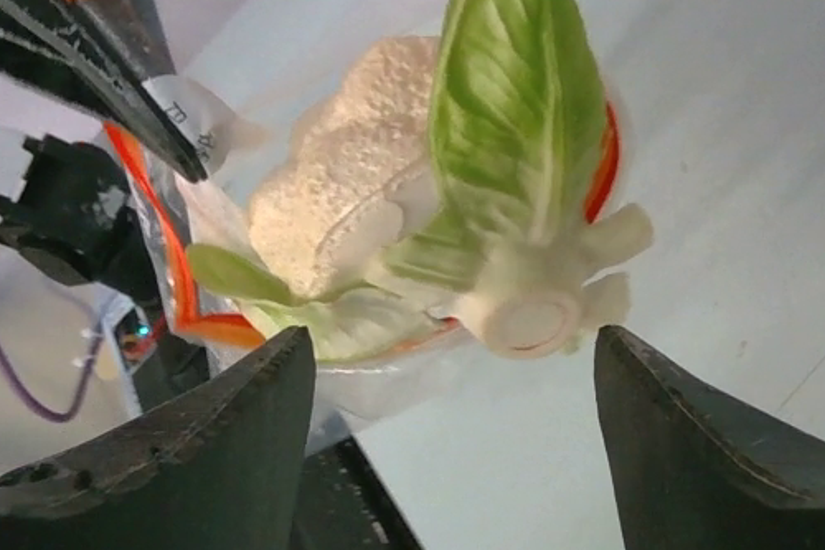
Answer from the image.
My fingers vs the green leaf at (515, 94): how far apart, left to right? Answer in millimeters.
14 millimeters right
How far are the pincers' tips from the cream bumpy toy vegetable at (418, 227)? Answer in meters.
0.041 meters
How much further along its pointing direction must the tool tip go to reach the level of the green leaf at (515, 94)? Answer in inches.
2.0 inches
